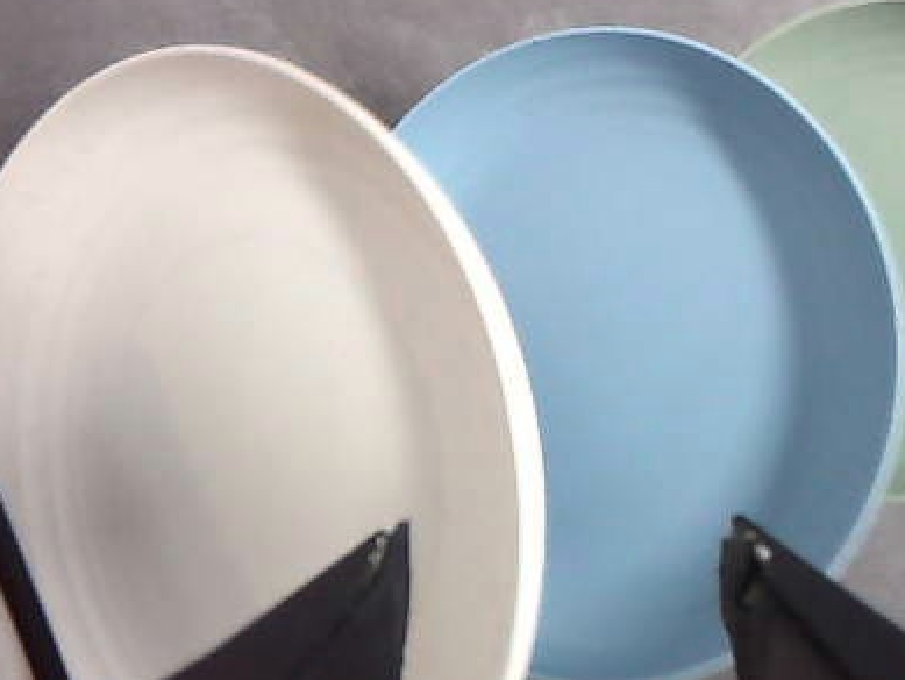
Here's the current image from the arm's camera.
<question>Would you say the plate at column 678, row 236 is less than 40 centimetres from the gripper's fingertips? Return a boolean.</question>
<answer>True</answer>
